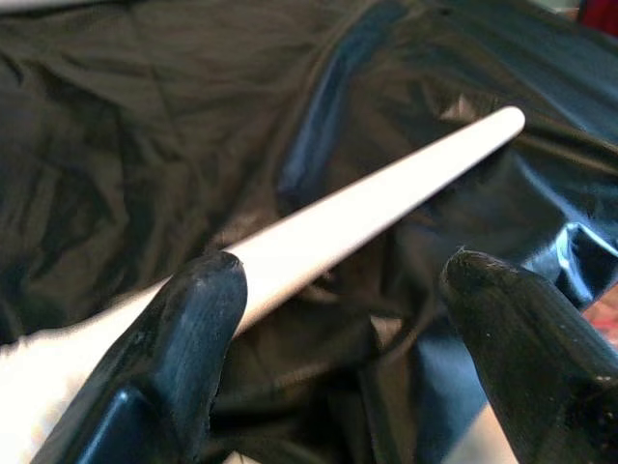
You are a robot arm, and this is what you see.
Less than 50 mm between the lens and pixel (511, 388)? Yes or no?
No.
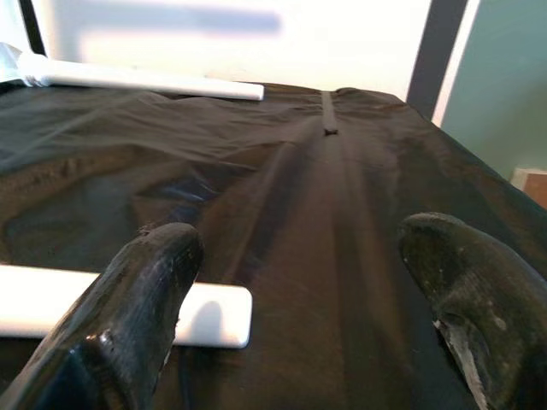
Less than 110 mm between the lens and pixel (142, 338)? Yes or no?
Yes.
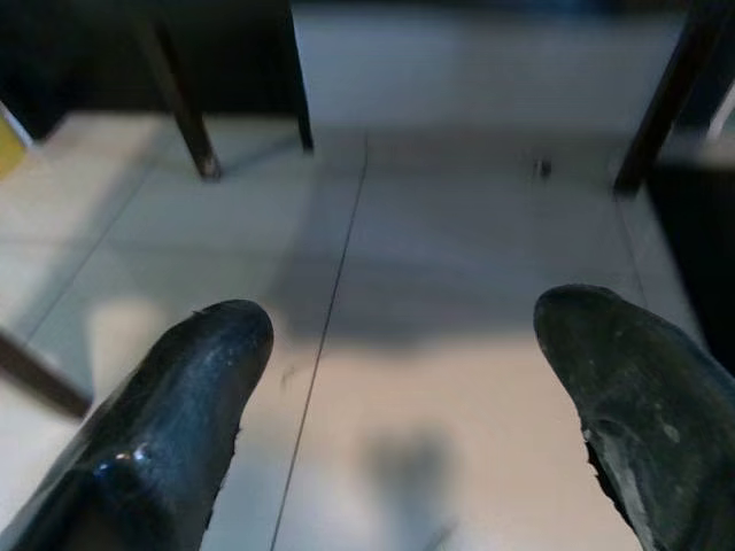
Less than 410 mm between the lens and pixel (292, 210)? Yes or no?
No.
